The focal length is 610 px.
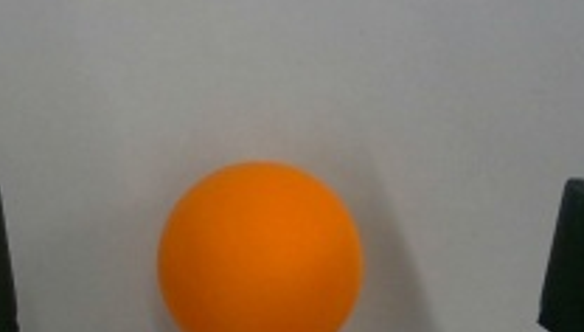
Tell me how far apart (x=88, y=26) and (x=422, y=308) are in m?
0.105

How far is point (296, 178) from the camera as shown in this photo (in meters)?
0.116

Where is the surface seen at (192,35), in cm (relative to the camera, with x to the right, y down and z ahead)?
(-2.5, -3.2, 15.3)

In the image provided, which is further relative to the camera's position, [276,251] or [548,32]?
[548,32]

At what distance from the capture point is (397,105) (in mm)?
153

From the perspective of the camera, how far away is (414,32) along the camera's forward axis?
0.158m

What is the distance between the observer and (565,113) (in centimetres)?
15.6

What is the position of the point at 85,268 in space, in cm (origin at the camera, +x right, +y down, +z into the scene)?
(-4.8, 2.4, 13.7)

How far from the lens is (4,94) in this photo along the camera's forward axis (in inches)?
5.70

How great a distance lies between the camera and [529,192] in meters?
0.151

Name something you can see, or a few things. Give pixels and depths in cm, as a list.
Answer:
- small orange ball (262, 263): 10.7 cm

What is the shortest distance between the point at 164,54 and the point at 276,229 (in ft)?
0.211

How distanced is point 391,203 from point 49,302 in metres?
0.083

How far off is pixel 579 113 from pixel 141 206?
108mm

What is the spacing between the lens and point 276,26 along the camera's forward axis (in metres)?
0.155

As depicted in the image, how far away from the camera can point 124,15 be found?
0.152 m

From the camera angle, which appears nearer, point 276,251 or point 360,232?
point 276,251
